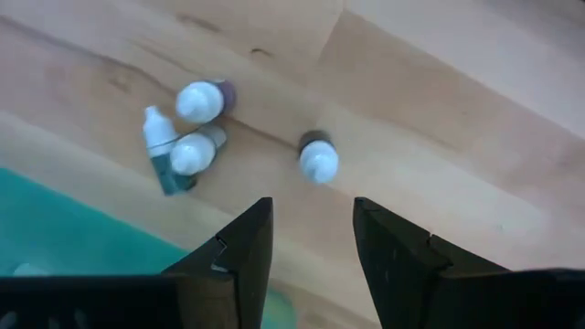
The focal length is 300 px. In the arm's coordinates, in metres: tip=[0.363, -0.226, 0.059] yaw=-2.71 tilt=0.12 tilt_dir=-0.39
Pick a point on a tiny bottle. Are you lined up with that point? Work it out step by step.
Tiny bottle: pixel (206, 99)
Where the gripper would land: (318, 189)
Gap right in the image ~ -0.048 m
Gap up in the image ~ 0.039 m
Image right, in the arm's axes = (cos(yaw), sin(yaw)) = (cos(-2.71), sin(-2.71)) = (-0.908, -0.418)
Image up, in the arm's axes = (-sin(yaw), cos(yaw)) = (0.418, -0.908)
Move = gap right * image right + gap up * image up = -0.048 * (-0.908, -0.418) + 0.039 * (0.418, -0.908) = (0.060, -0.015) m
New position = tip + move = (0.363, -0.226) + (0.060, -0.015) = (0.423, -0.241) m
Distance to move = sqrt(0.060**2 + (-0.015)**2) = 0.062 m
Lined up (within 0.02 m)? 0.062 >= 0.02, so no
